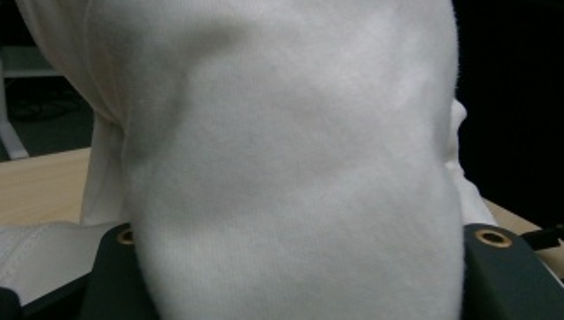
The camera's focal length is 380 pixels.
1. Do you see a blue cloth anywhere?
No
2. If I'm looking through this camera, how far away is the spot at pixel (71, 115) in mm?
1958
3. Tell me how far into the scene the white cloth seen at (279, 139) sits, measured from the camera. (in mm)
59
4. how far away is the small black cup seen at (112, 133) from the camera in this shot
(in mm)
Can't see any small black cup
5. How far is the spot at pixel (135, 289) located from the spot at pixel (210, 308) in mm?
19
